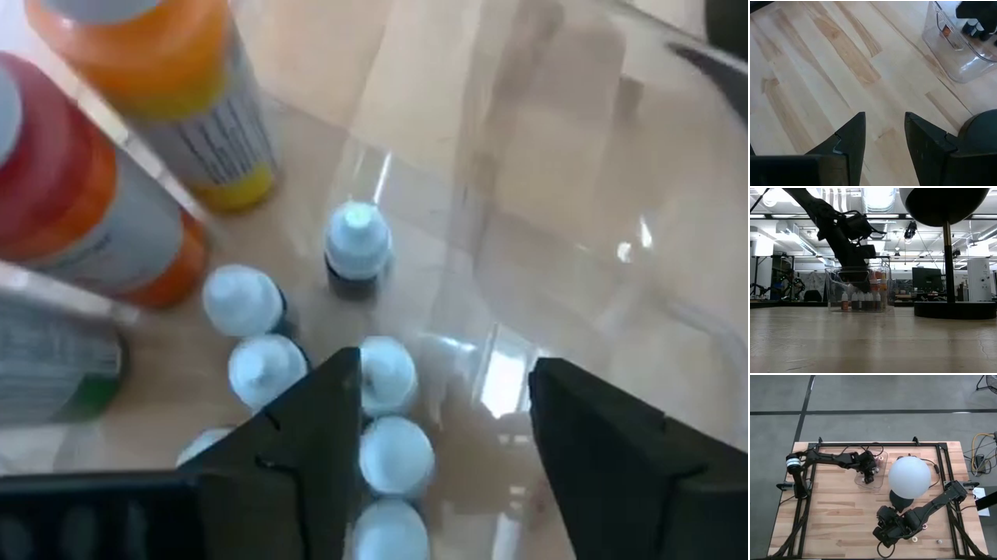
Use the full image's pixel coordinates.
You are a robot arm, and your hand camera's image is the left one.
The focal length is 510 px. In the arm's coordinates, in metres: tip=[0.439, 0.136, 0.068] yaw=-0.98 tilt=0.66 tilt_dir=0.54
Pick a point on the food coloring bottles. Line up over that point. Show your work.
Food coloring bottles: pixel (356, 247)
Spot straight below the gripper: (433, 396)
Gap right in the image ≈ -0.022 m
Gap up in the image ≈ 0.030 m
Image right, in the arm's axes = (cos(yaw), sin(yaw)) = (cos(-0.98), sin(-0.98)) = (0.557, -0.830)
Image up, in the arm's axes = (-sin(yaw), cos(yaw)) = (0.830, 0.557)
Move = gap right × image right + gap up × image up = -0.022 × (0.557, -0.830) + 0.030 × (0.830, 0.557) = (0.013, 0.035) m
New position = tip + move = (0.439, 0.136) + (0.013, 0.035) = (0.452, 0.171) m
Distance to move = √(0.013² + 0.035²) = 0.037 m
Lined up before the move (within 0.02 m)? 0.037 ≥ 0.02, so no
